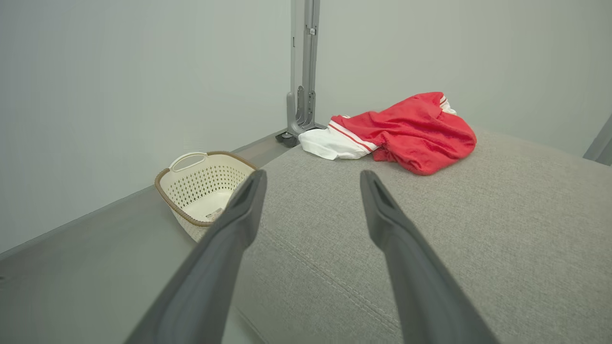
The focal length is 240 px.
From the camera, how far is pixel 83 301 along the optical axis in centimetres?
44.9

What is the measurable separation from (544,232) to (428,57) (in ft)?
2.26

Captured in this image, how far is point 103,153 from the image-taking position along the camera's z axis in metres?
0.58

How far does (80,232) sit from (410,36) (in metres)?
1.14

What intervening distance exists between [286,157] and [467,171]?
26.6 centimetres

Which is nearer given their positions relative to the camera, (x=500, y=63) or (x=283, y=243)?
(x=283, y=243)

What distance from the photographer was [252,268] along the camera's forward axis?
0.871 ft

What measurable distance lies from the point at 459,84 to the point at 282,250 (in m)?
0.79

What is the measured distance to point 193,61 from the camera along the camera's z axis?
66.0cm

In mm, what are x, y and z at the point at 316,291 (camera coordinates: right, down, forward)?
(11, 125, 228)

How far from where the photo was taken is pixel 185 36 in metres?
0.62

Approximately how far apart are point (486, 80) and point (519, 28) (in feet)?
0.49

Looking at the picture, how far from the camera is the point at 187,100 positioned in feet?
2.27

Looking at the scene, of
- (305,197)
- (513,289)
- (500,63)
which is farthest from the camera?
(500,63)

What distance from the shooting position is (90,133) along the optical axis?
54.3cm

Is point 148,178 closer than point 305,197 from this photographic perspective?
No

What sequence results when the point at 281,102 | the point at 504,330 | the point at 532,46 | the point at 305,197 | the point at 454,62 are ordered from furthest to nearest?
the point at 281,102 > the point at 454,62 > the point at 532,46 > the point at 305,197 > the point at 504,330

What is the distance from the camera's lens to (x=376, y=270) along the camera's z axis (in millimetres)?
222

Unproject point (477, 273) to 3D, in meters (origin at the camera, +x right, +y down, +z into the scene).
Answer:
(0.160, 0.100, 0.209)

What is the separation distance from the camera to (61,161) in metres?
0.52

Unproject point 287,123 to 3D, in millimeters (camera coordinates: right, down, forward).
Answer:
(-82, -191, 1079)

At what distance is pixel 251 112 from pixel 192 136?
0.791ft
